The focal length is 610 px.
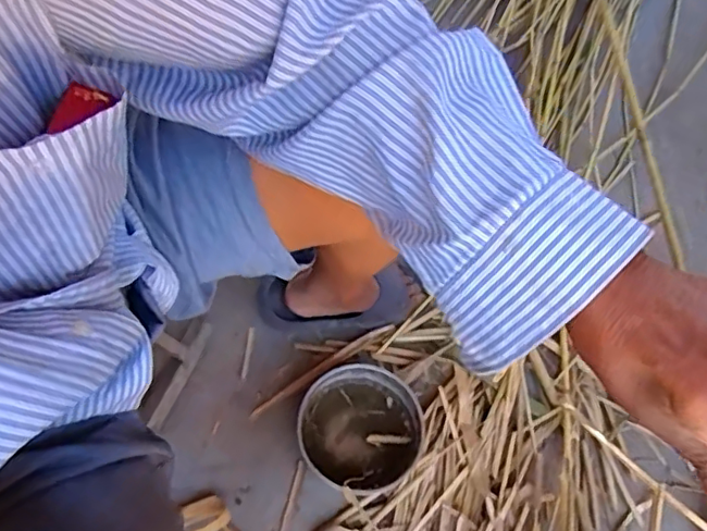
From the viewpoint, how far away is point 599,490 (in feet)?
2.72

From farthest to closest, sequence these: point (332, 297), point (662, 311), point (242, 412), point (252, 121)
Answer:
point (242, 412)
point (332, 297)
point (252, 121)
point (662, 311)

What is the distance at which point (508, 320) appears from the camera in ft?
1.09

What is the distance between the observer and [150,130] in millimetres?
469

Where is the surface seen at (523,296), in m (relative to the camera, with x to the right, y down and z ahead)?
(0.089, 0.016, 0.321)

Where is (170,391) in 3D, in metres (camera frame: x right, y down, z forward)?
(-0.247, 0.169, 0.827)

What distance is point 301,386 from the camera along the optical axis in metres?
0.88

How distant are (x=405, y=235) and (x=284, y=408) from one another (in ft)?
1.87

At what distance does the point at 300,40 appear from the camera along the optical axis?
317 millimetres

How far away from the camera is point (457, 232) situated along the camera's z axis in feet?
1.04

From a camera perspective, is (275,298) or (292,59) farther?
(275,298)

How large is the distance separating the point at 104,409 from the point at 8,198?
19.1 centimetres

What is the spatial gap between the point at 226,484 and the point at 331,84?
618mm

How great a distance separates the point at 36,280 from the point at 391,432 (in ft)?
1.90

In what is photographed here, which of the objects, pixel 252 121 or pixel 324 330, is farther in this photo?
pixel 324 330

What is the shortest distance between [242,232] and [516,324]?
26.1cm

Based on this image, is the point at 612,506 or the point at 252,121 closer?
the point at 252,121

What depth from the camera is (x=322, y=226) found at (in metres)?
0.51

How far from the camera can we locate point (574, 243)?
0.31 metres

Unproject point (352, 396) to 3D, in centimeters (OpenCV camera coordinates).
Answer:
(-0.1, 18.1, 84.9)

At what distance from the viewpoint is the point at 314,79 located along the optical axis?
1.145 ft

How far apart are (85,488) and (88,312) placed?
128 millimetres

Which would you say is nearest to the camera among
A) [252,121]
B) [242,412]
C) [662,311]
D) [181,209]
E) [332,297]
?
[662,311]
